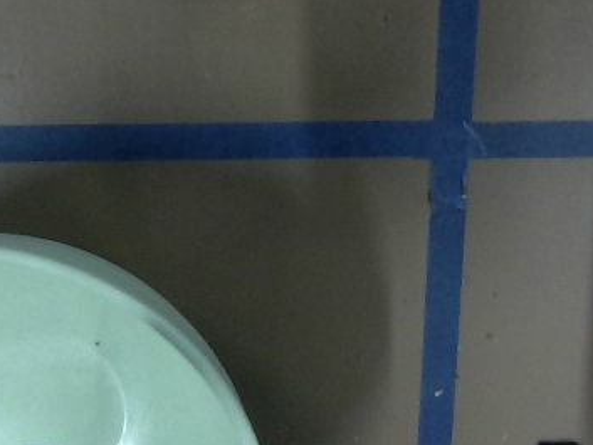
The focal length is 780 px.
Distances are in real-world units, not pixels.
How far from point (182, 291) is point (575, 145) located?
11.4cm

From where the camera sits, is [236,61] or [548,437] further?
[548,437]

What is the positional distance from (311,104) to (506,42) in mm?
53

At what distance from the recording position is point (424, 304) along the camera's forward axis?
0.732 feet

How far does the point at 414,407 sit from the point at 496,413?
2.4 cm

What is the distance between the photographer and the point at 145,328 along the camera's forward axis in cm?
20.8

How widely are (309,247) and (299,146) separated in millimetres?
29

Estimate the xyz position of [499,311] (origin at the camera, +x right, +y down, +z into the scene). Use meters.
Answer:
(0.057, 0.025, 0.225)

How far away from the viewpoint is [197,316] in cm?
22.0

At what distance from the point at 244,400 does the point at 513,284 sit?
0.273ft

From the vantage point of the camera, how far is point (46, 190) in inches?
8.14

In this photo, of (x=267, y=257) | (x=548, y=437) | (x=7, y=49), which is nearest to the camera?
(x=7, y=49)

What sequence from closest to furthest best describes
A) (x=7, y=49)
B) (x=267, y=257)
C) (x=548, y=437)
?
(x=7, y=49) < (x=267, y=257) < (x=548, y=437)

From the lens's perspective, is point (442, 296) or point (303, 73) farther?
point (442, 296)

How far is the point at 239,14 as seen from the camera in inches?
7.75

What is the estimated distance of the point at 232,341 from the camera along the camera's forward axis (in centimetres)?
22.3

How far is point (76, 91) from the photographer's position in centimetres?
19.9

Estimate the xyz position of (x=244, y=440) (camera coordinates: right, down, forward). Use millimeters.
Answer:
(-11, 47, 169)

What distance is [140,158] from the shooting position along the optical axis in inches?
8.10

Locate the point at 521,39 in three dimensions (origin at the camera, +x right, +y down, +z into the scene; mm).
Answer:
(58, -48, 203)

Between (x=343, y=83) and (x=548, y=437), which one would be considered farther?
(x=548, y=437)

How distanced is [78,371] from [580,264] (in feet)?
0.471

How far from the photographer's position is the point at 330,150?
0.208m
